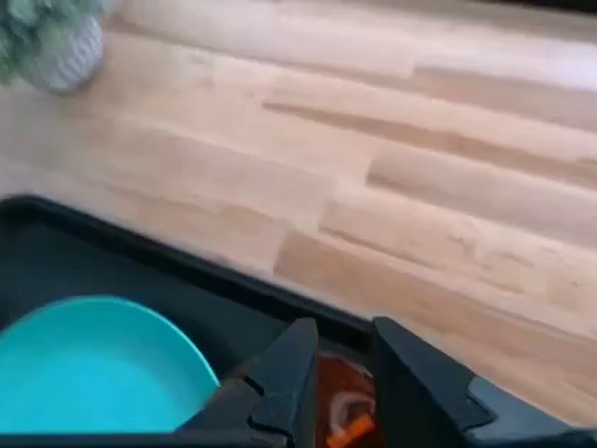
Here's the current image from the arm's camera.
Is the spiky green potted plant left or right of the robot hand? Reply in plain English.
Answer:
To center on the spiky green potted plant, the arm must translate left.
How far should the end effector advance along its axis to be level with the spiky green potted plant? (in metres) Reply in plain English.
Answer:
The forward distance from the fingertips along the gripper's pointing direction to the spiky green potted plant is 0.323 meters.
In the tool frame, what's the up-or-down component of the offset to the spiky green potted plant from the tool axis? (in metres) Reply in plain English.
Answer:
In the gripper's frame, the spiky green potted plant sits relative to its pointing line, up or down, at 0.090 meters up.
